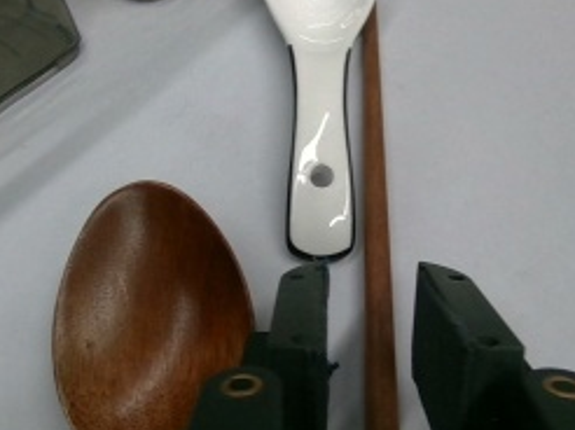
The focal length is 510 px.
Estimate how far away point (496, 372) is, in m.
0.070
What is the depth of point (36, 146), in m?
0.145
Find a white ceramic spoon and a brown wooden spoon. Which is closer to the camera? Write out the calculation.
White ceramic spoon: pixel (321, 150), depth ≈ 13.2 cm
Brown wooden spoon: pixel (153, 304), depth ≈ 10.9 cm
Compare the depths: 10.9 < 13.2
Closer: brown wooden spoon
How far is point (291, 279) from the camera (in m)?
0.097
